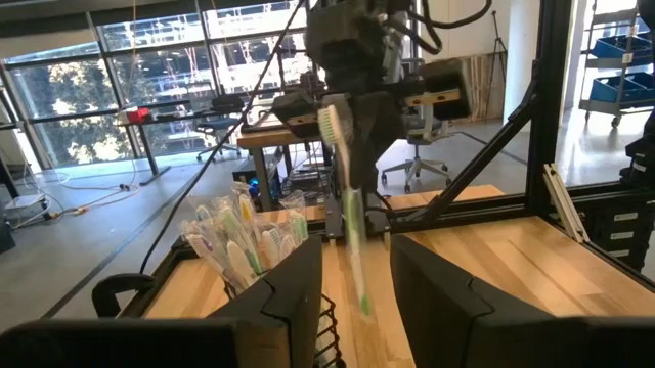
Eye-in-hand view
the toothbrush at (242, 267) side-to-side offset from the jaws: Left: 9.8 centimeters
forward reach from the gripper tips to the toothbrush at (242, 267): 18.7 centimeters
